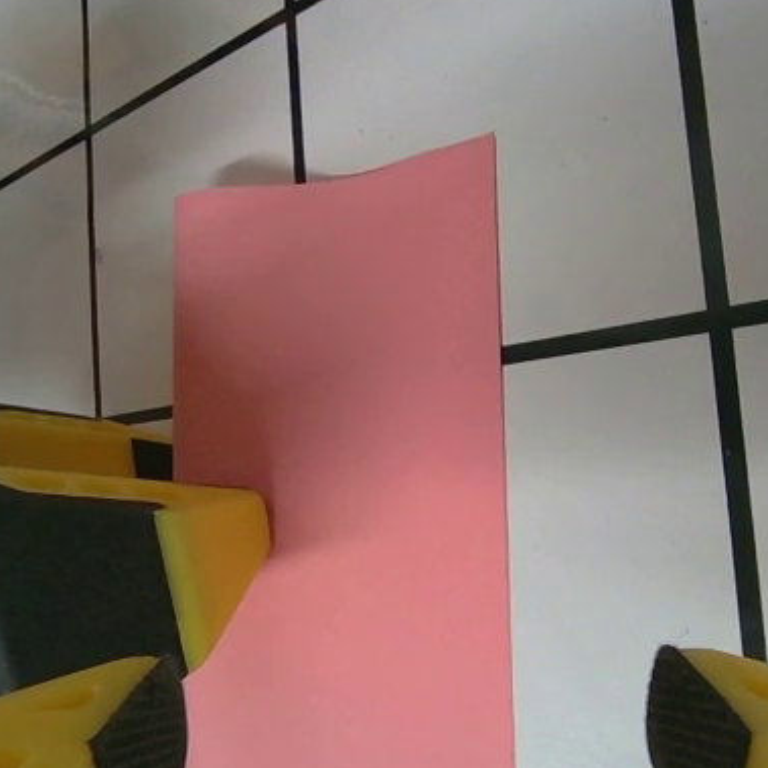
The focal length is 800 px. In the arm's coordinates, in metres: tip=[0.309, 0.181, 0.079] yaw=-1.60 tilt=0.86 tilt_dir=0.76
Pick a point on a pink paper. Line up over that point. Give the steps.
Pink paper: at (339, 375)
Where the gripper would land: (652, 612)
Gap right in the picture ~ -0.074 m
Gap up in the picture ~ 0.050 m
Picture right, in the arm's axes = (cos(yaw), sin(yaw)) = (cos(-1.60), sin(-1.60)) = (-0.029, -1.000)
Picture up, in the arm's axes = (-sin(yaw), cos(yaw)) = (1.000, -0.029)
Move = gap right * picture right + gap up * picture up = -0.074 * (-0.029, -1.000) + 0.050 * (1.000, -0.029) = (0.052, 0.073) m
Goal = tip + move = (0.309, 0.181) + (0.052, 0.073) = (0.361, 0.254) m
Distance to move = sqrt(0.052**2 + 0.073**2) = 0.090 m
Already lined up (within 0.02 m)? 0.090 >= 0.02, so no
